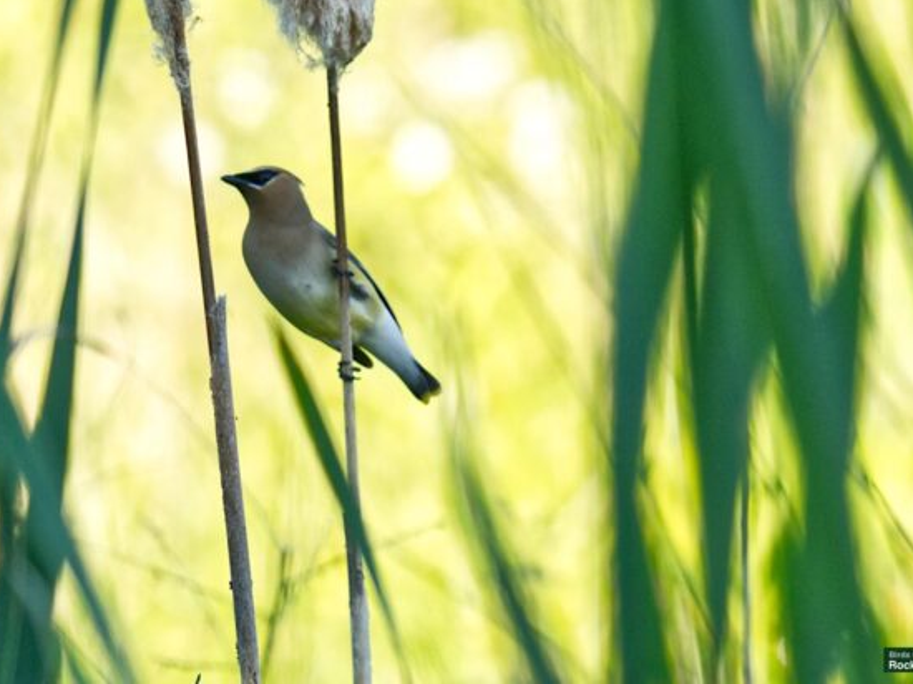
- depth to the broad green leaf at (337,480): 4.9 feet
